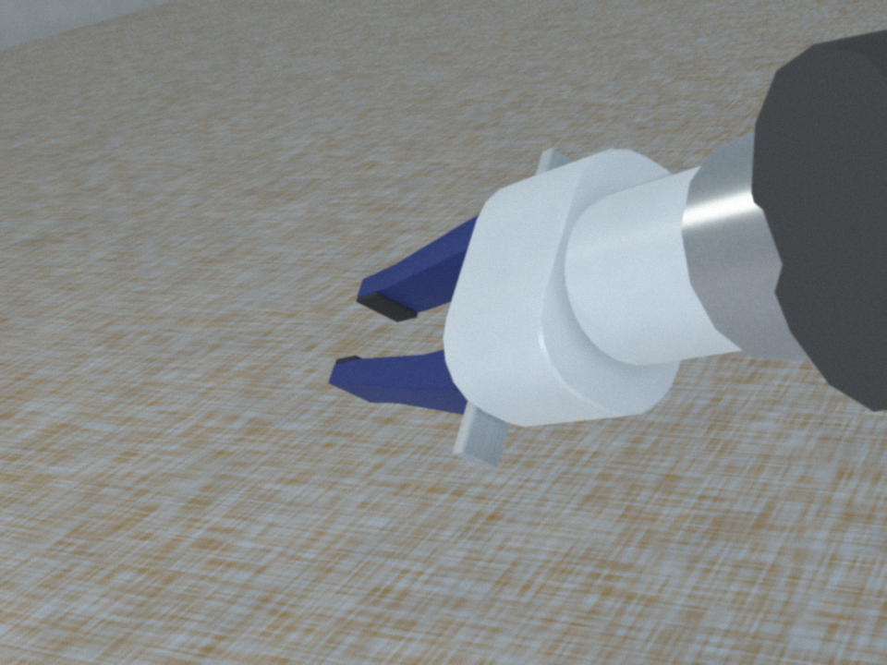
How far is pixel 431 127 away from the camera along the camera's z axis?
2.334 metres

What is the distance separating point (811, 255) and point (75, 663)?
2.410 ft

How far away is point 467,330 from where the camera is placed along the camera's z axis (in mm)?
405

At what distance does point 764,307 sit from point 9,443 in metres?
1.083

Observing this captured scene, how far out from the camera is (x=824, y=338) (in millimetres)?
298

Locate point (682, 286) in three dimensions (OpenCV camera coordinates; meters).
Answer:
(0.058, -0.011, 0.342)

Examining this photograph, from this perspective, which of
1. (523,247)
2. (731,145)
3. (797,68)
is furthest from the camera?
(523,247)

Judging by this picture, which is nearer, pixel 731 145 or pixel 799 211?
pixel 799 211

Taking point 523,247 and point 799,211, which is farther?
point 523,247

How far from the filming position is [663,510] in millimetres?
997

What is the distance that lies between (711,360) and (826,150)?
0.975 metres

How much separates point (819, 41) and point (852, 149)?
7.973ft

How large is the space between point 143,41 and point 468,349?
3800 mm

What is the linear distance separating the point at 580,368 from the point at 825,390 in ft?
2.674

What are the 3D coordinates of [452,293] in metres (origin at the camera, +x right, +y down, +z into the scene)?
(0.003, -0.014, 0.492)

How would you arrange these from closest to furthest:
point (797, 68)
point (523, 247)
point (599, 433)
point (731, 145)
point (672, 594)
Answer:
1. point (797, 68)
2. point (731, 145)
3. point (523, 247)
4. point (672, 594)
5. point (599, 433)

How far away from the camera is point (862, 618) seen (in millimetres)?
838

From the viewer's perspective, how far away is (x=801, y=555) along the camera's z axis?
91.4cm

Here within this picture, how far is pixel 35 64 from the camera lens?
3.863m

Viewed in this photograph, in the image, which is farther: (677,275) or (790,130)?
(677,275)

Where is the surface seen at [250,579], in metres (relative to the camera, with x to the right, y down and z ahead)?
(-0.135, 0.174, 0.987)

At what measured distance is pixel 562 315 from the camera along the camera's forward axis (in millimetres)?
380

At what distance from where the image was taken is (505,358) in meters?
0.391
